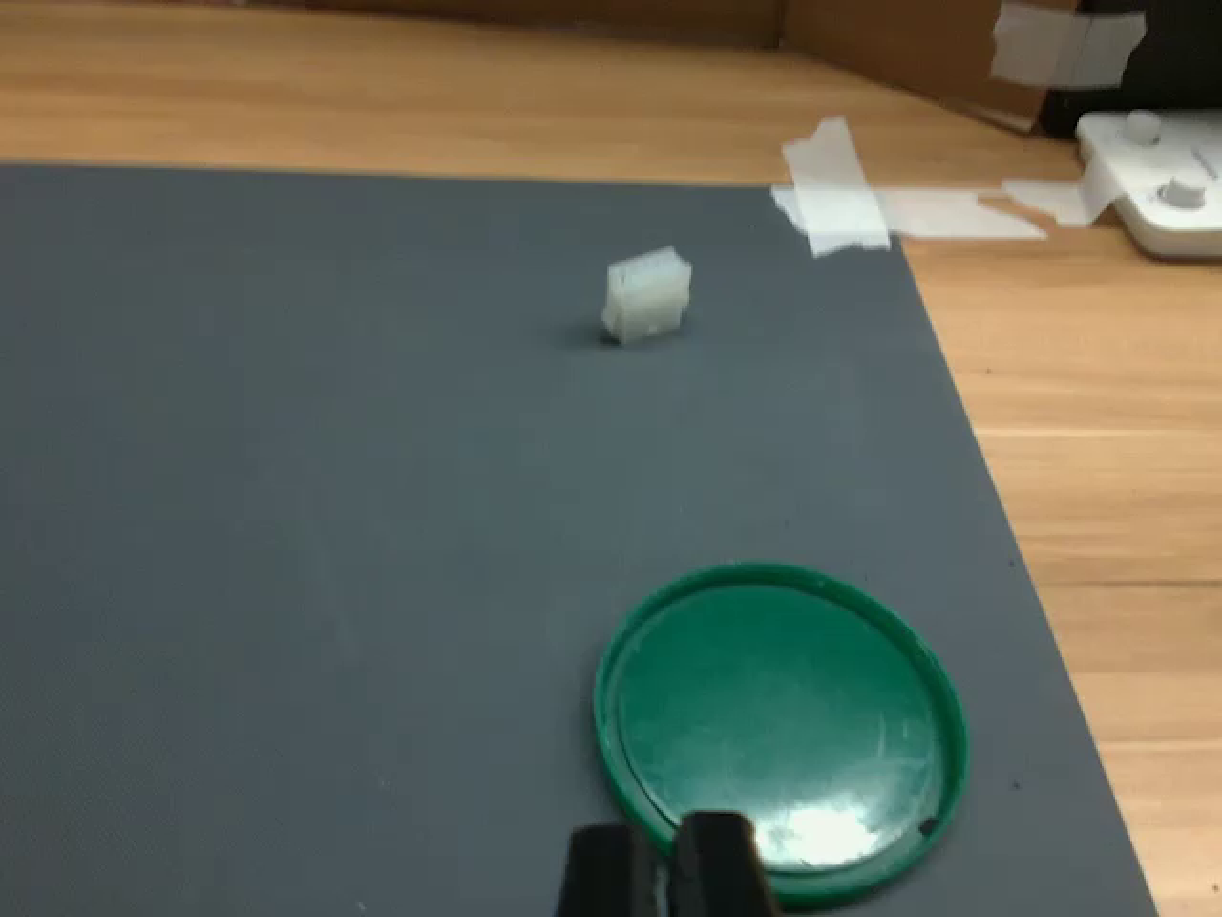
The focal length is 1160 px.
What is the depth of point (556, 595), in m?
0.301
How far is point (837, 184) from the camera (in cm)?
45.6
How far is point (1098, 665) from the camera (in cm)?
29.9
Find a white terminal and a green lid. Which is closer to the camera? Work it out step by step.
White terminal: pixel (646, 297), depth ≈ 36.5 cm
Green lid: pixel (778, 726), depth ≈ 27.5 cm
Comparison: 27.5 < 36.5
Closer to the camera: green lid
